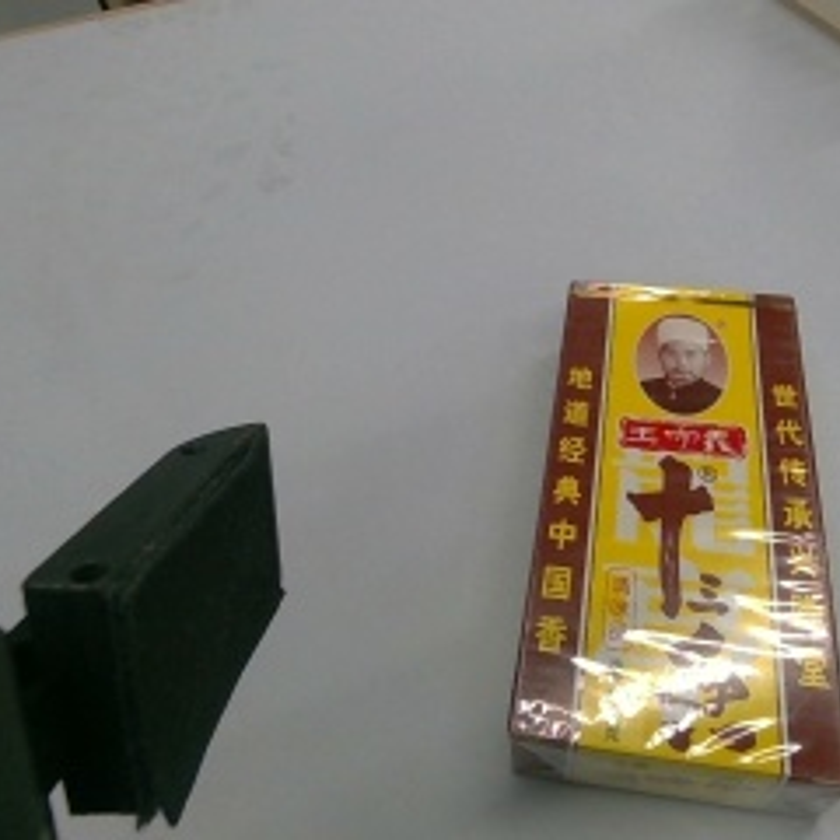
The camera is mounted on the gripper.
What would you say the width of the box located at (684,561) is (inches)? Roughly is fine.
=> 2in
